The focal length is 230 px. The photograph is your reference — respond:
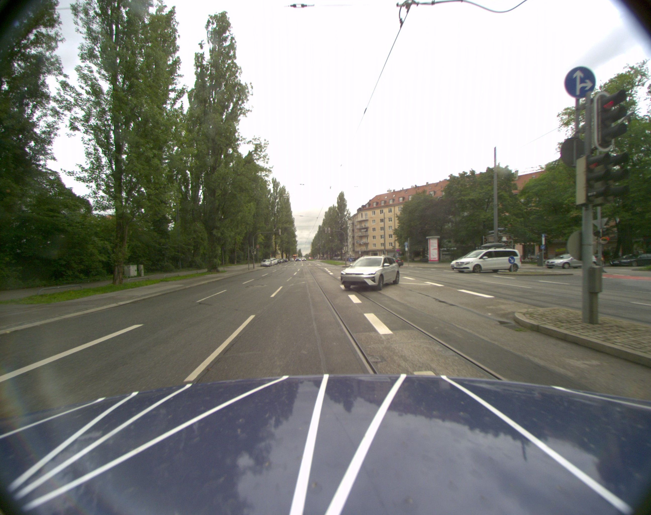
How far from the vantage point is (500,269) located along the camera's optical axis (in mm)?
17911

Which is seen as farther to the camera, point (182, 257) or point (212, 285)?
point (182, 257)

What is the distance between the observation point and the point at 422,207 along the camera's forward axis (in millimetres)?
41775

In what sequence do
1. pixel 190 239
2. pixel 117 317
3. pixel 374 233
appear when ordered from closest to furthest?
pixel 117 317, pixel 190 239, pixel 374 233

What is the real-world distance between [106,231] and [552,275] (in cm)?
3679

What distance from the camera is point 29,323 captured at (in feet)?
22.2

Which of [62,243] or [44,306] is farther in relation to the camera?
[62,243]

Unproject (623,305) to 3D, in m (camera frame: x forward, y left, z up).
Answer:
(6.54, -8.49, -1.31)

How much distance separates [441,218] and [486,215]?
19.6 ft

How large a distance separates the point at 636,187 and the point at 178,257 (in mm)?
55996

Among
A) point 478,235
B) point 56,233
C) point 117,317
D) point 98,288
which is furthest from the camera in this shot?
point 478,235

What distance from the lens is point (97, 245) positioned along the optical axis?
62.2 feet

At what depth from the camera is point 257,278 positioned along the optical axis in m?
19.2

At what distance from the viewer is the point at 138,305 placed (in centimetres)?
957

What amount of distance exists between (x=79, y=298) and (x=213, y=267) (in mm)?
13761

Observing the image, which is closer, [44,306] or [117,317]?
[117,317]

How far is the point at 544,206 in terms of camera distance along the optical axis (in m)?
35.7

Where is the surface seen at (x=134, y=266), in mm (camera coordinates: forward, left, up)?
(20646, 17363, -555)

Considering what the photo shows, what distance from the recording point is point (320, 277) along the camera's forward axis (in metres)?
17.4

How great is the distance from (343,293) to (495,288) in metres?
6.65

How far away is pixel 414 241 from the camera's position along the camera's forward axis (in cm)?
4406

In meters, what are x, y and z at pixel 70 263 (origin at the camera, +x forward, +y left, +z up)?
(17.10, 19.20, -0.22)

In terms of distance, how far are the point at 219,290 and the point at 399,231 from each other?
48.4 m
